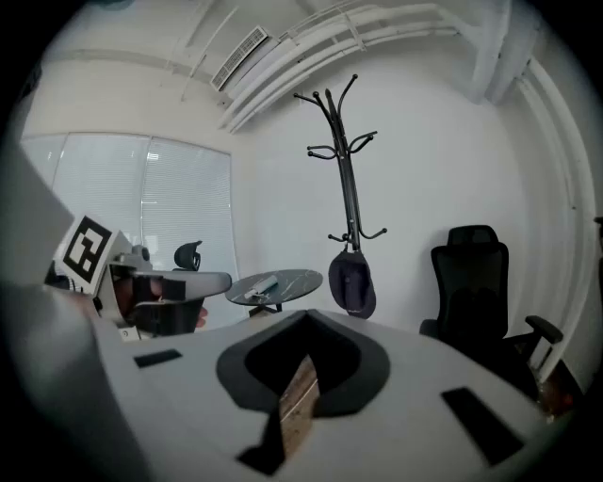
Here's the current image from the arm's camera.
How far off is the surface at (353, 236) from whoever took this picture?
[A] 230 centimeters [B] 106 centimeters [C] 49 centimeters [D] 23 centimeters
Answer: C
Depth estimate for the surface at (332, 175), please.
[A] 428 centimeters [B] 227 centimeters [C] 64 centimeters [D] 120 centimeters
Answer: D
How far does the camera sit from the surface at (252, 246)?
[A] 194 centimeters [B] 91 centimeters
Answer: A
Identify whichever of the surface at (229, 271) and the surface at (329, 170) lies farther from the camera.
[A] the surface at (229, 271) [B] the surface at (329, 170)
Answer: A
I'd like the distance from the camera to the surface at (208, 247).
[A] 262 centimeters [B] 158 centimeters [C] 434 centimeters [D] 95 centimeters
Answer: B
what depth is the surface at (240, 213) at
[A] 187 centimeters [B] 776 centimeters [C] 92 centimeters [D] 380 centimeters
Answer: A
